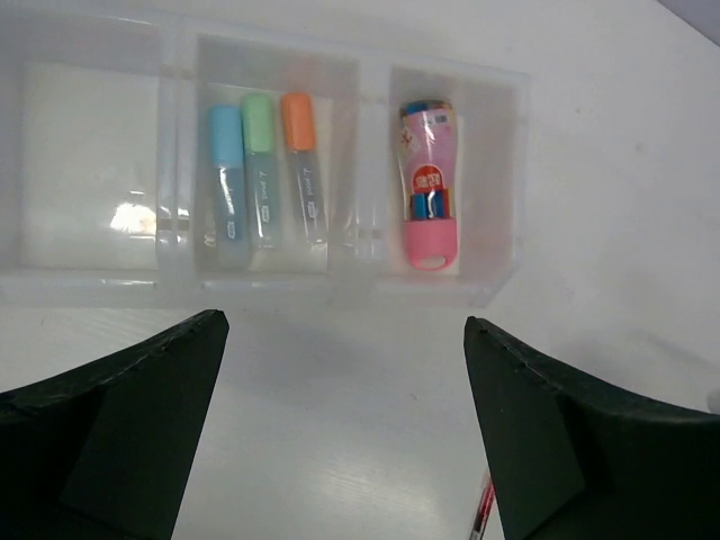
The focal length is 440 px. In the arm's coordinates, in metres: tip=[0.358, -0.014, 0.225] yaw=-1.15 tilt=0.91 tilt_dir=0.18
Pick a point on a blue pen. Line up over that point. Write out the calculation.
Blue pen: at (223, 117)
Spot straight below the gripper: (282, 294)
Gap right in the picture ≈ -0.041 m
Gap up in the picture ≈ 0.126 m
Picture right, in the arm's axes = (cos(yaw), sin(yaw)) = (cos(-1.15), sin(-1.15)) = (0.408, -0.913)
Picture up, in the arm's axes = (-sin(yaw), cos(yaw)) = (0.913, 0.408)
Move = gap right * picture right + gap up * picture up = -0.041 * (0.408, -0.913) + 0.126 * (0.913, 0.408) = (0.098, 0.089) m
New position = tip + move = (0.358, -0.014) + (0.098, 0.089) = (0.456, 0.075) m
Length of the move = sqrt(0.098^2 + 0.089^2) = 0.132 m
Lined up to begin with (within 0.02 m)? 0.132 >= 0.02, so no
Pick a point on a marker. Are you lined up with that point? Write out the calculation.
Marker: at (298, 123)
Spot straight below the gripper: (282, 294)
Gap right in the picture ≈ 0.013 m
Gap up in the picture ≈ 0.128 m
Picture right, in the arm's axes = (cos(yaw), sin(yaw)) = (cos(-1.15), sin(-1.15)) = (0.408, -0.913)
Picture up, in the arm's axes = (-sin(yaw), cos(yaw)) = (0.913, 0.408)
Move = gap right * picture right + gap up * picture up = 0.013 * (0.408, -0.913) + 0.128 * (0.913, 0.408) = (0.122, 0.040) m
New position = tip + move = (0.358, -0.014) + (0.122, 0.040) = (0.480, 0.026) m
Length of the move = sqrt(0.122^2 + 0.040^2) = 0.128 m
Lined up (within 0.02 m)? 0.128 >= 0.02, so no
